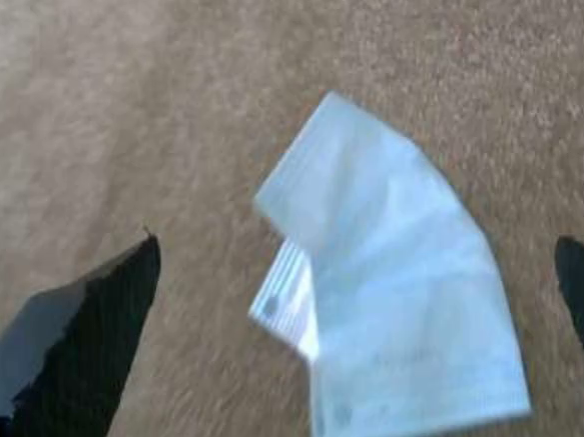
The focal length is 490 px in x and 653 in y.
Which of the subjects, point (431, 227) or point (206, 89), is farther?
point (206, 89)

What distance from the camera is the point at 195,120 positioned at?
0.958ft

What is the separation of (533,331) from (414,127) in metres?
0.093

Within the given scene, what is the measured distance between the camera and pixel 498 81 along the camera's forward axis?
0.238 meters

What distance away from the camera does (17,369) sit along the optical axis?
0.082m

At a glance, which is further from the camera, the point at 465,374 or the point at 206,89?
the point at 206,89

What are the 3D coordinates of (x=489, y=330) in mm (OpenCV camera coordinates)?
(83, 35, 198)

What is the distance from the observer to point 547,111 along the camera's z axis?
226 mm

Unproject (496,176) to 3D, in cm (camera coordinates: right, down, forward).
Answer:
(9.7, -1.5, 22.5)

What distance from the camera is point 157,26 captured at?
31.9cm

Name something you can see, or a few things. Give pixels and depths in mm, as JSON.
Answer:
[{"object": "packet", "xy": [394, 337], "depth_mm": 209}]

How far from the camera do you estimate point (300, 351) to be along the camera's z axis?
228 mm

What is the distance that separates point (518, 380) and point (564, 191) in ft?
0.230

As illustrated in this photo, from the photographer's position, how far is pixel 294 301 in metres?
0.235

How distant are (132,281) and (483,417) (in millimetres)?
147

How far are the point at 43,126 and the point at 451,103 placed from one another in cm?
25.0

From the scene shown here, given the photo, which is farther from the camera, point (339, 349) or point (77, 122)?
point (77, 122)

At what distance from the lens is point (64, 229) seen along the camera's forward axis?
29.3 centimetres
